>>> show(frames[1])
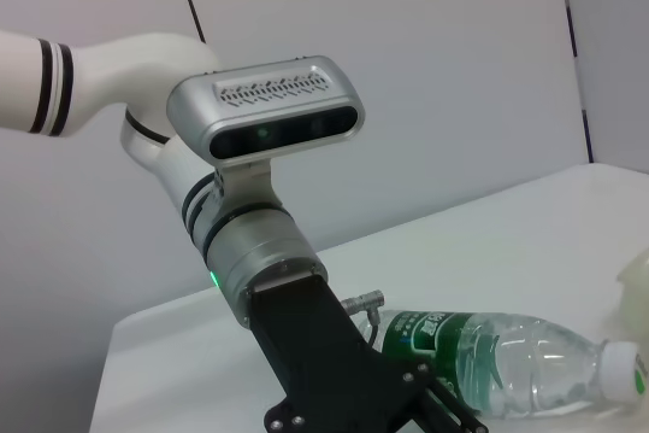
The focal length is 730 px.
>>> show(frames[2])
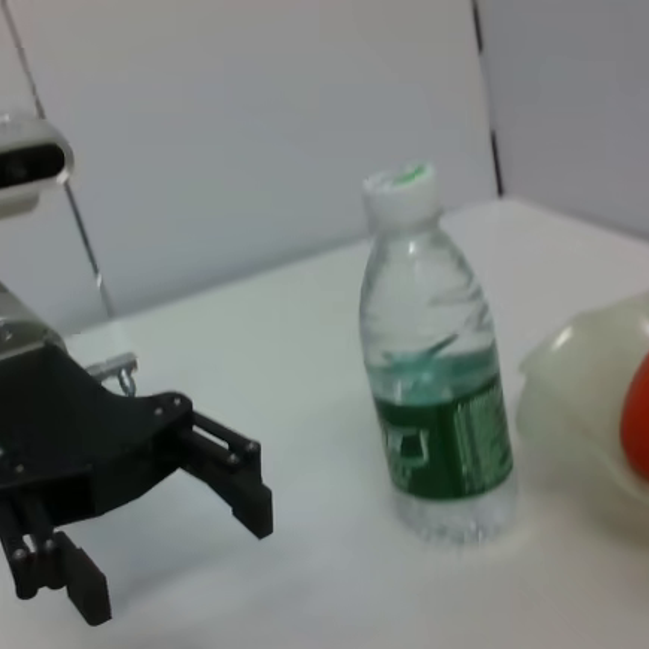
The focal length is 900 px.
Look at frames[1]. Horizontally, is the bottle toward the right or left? right
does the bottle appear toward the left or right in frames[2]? right
